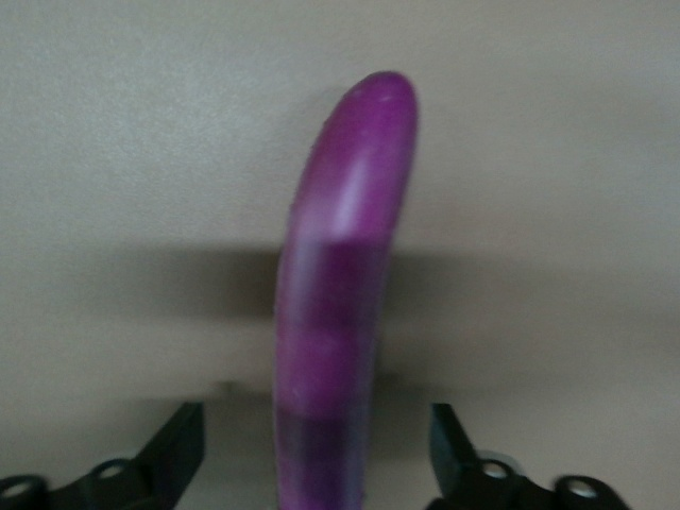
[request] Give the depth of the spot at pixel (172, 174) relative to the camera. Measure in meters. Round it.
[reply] around 0.16 metres
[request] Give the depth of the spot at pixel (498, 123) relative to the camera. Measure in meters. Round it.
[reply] around 0.18 metres
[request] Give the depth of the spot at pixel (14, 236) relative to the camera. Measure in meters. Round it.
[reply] around 0.15 metres
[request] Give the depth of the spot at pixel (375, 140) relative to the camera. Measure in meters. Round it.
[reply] around 0.12 metres
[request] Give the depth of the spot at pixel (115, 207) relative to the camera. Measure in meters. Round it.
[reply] around 0.16 metres
